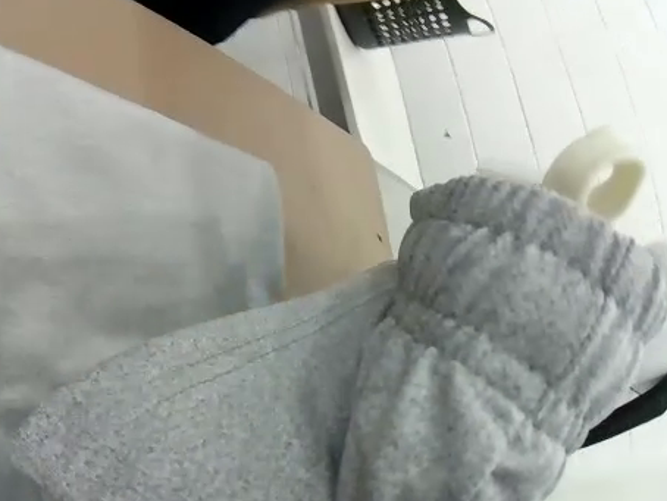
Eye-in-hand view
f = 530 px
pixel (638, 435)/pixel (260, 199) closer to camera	pixel (260, 199)
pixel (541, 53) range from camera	162.1 cm
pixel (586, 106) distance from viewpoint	160.1 cm
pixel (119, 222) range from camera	23.0 cm
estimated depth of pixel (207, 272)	29.2 cm
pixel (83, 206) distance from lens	20.9 cm
